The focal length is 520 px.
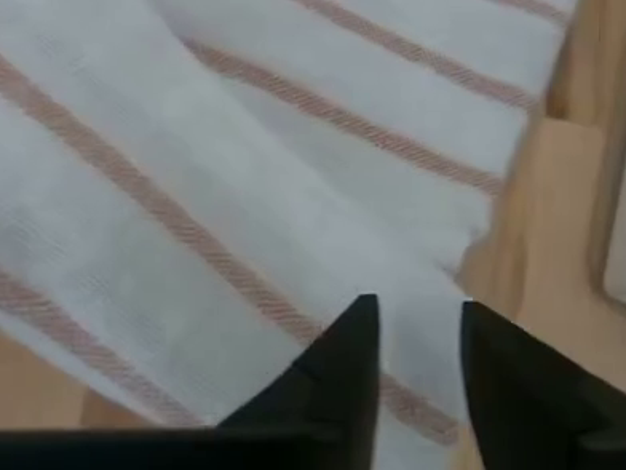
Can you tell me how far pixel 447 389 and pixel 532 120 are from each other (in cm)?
9.5

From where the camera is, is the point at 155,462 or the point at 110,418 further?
the point at 110,418

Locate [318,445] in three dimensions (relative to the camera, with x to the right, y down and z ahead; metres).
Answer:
(0.001, 0.016, 0.039)

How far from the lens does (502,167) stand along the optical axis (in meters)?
0.169

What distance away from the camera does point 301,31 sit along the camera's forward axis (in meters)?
0.166

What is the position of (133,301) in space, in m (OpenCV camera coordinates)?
(-0.049, 0.018, 0.151)

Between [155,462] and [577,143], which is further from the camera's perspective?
[577,143]

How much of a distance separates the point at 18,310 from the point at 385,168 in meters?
0.112

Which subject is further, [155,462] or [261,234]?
[261,234]

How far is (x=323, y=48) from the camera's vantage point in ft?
0.544

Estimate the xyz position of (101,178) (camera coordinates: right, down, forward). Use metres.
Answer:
(-0.059, -0.016, 0.154)

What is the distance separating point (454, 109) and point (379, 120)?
0.087ft

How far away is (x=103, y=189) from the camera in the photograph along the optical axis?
153mm

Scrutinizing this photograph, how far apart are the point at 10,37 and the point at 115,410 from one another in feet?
0.362

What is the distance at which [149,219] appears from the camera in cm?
15.3

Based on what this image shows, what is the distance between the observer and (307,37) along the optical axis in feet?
0.545

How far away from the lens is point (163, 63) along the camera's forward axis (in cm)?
16.0

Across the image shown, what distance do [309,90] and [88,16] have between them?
2.67 inches

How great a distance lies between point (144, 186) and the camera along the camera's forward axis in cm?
15.4

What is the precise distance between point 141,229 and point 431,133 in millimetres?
93

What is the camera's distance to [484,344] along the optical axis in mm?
82
